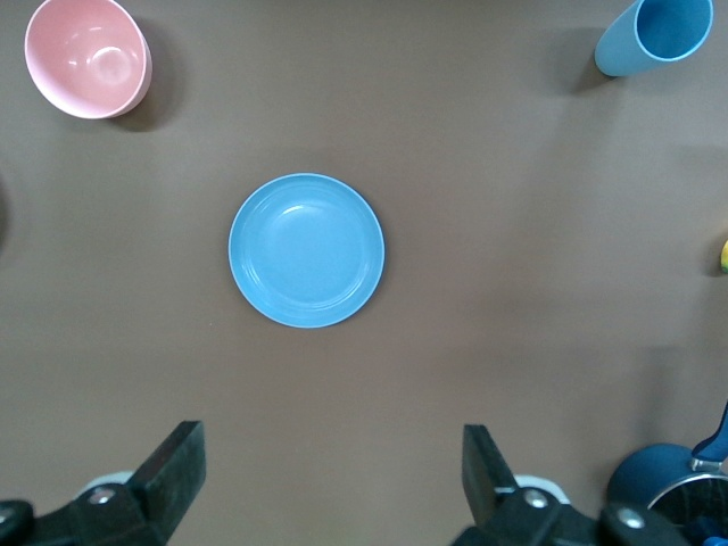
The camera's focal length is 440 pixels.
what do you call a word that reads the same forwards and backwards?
it's called a palindrome, like 'level'.
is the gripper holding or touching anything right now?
no, nothing
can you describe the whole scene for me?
it's a view down onto a plain grey-brown surface with a few pieces of kitchenware spread out, including a pink bowl, a round blue plate and a light blue cup. a dark blue pot or pan with a handle is partly visible in the bottom right corner, and a bit of something yellow and green peeks in at the right edge. black gripper parts show along the bottom.
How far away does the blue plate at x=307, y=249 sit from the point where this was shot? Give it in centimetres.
By my estimate, the blue plate at x=307, y=249 is 57.8 cm from the camera.
